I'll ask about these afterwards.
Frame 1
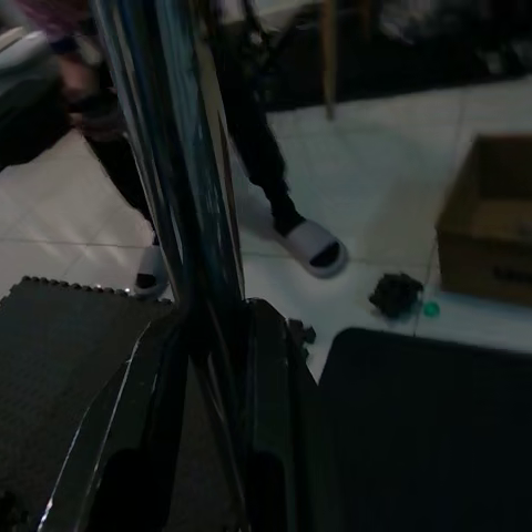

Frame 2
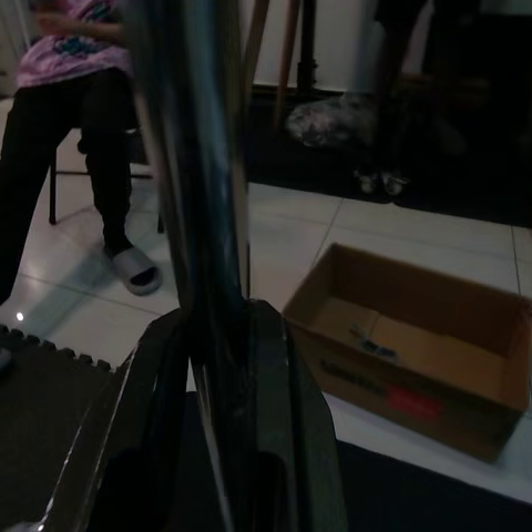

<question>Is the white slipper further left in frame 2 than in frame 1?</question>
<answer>yes</answer>
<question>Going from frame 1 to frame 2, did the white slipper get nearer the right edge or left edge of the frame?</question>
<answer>left edge</answer>
